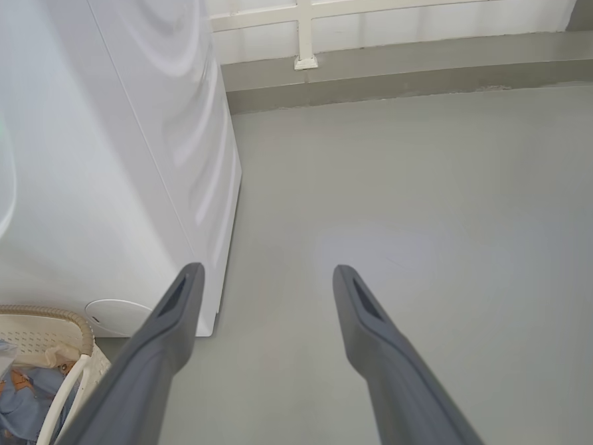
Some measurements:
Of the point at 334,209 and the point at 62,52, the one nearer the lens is the point at 62,52.
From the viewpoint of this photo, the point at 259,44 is 101.0 centimeters away.
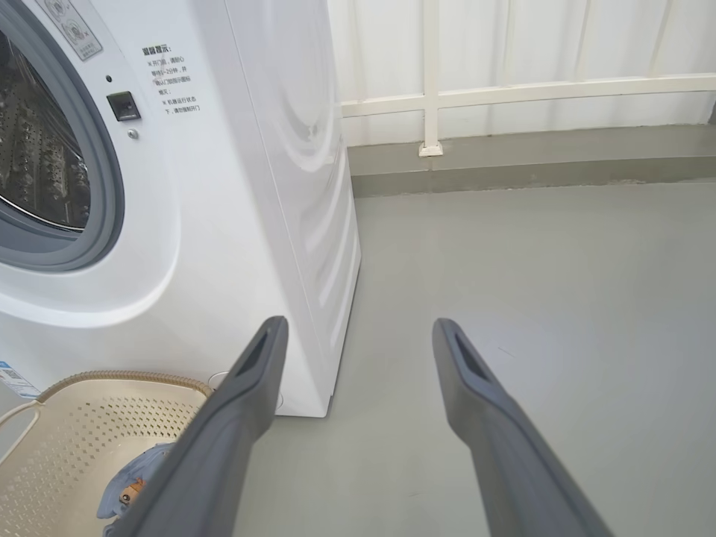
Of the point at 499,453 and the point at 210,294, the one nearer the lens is the point at 499,453.
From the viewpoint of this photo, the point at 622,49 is 90.6 centimeters away.
